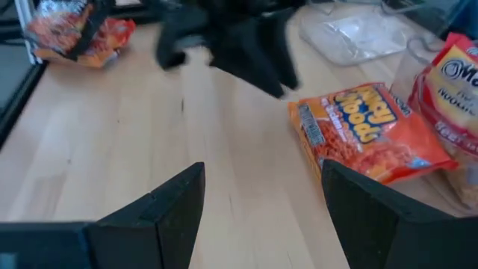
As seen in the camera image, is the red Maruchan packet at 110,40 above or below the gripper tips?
In the camera image, the red Maruchan packet at 110,40 is above the gripper tips.

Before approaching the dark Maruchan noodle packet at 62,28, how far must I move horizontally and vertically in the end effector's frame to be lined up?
The gripper should go 0.282 metres left and 0.079 metres up.

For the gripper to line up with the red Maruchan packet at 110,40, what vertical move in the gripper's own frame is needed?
Should be 0.063 metres up.

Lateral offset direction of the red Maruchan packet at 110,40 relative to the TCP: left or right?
Confirmed: left.

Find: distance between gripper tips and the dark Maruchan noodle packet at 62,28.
It's 0.422 metres.

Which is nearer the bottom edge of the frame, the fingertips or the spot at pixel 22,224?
The spot at pixel 22,224 is closer to the bottom edge than the fingertips.

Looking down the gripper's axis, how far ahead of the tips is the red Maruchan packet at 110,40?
Close to 0.345 metres.

